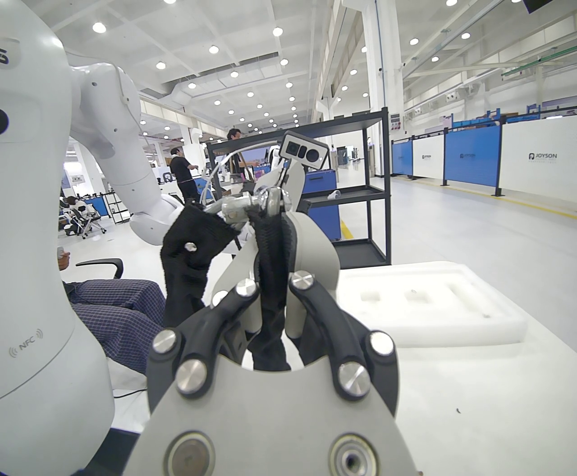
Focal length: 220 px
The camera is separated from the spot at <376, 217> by 2.676 m.
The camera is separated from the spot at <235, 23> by 3.961 m.
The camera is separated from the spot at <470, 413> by 0.247 m.
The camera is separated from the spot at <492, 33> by 3.632 m.
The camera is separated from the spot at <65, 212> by 4.371 m.
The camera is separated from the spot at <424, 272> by 0.489 m.
